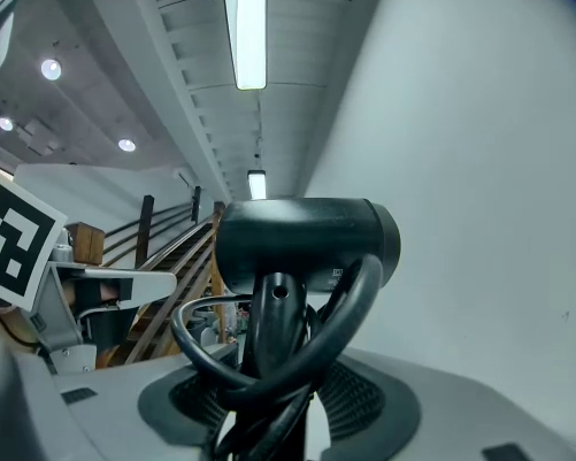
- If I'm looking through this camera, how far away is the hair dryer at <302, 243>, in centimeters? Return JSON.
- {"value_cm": 10.4}
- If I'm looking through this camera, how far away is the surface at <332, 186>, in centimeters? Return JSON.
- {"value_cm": 135.1}
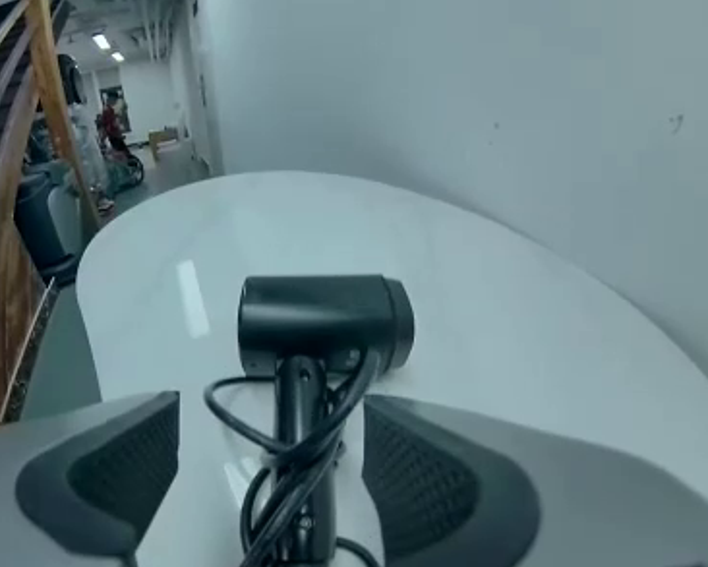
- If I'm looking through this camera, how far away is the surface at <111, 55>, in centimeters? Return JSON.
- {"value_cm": 281.9}
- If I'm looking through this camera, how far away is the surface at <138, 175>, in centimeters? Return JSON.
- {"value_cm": 317.4}
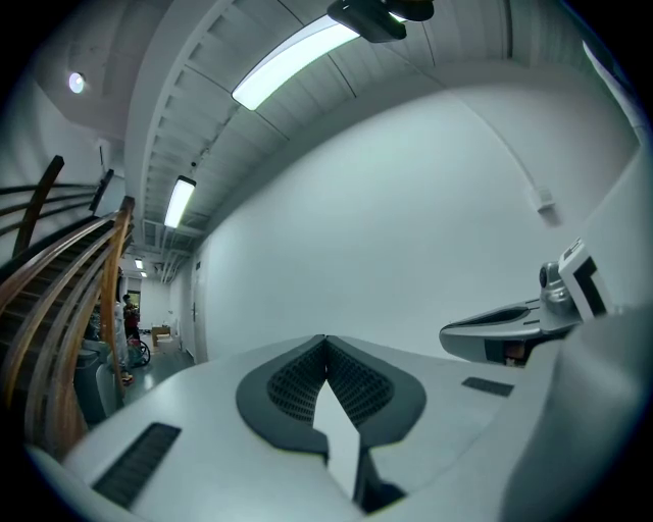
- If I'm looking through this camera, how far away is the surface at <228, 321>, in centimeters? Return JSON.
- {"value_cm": 136.7}
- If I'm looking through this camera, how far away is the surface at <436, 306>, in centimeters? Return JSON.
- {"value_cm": 49.1}
